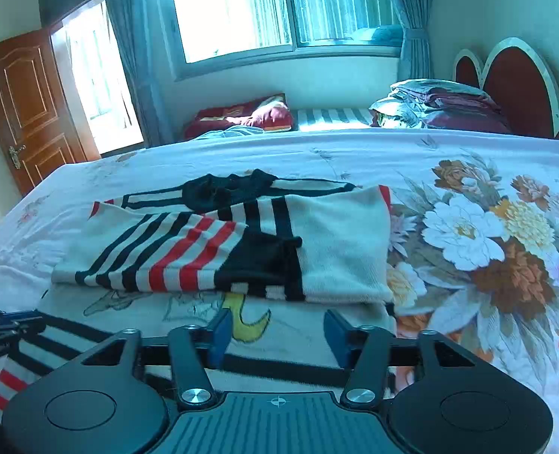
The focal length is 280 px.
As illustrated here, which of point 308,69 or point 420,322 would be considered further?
point 308,69

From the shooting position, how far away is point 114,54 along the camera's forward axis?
2855 mm

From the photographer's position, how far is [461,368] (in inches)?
2.23

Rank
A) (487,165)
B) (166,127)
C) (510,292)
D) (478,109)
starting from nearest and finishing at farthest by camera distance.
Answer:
1. (510,292)
2. (487,165)
3. (478,109)
4. (166,127)

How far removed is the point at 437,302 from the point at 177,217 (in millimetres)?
342

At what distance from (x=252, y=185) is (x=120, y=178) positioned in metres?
0.354

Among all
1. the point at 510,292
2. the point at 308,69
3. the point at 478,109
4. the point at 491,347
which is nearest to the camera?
the point at 491,347

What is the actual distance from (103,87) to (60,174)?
12.281 feet

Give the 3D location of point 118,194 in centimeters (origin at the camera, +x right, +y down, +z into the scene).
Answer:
(-33.3, -7.4, 51.1)

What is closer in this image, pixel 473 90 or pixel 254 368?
pixel 254 368

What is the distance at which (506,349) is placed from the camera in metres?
0.172

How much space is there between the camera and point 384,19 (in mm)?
1511

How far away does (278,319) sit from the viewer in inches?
9.44

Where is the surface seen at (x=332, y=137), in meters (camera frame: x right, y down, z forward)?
(0.112, -0.191, 0.568)

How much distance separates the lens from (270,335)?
0.228 m

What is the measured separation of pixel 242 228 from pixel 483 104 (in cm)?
119.7

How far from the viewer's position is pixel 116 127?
11.240 feet

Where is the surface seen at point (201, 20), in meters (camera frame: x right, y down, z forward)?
(-0.571, -1.559, 1.613)

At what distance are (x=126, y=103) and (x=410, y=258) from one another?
13.572ft

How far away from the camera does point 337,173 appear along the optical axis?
0.453 metres

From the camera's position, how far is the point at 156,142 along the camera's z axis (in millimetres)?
1911

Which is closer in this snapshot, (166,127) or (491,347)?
(491,347)

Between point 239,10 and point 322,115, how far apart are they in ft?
3.399
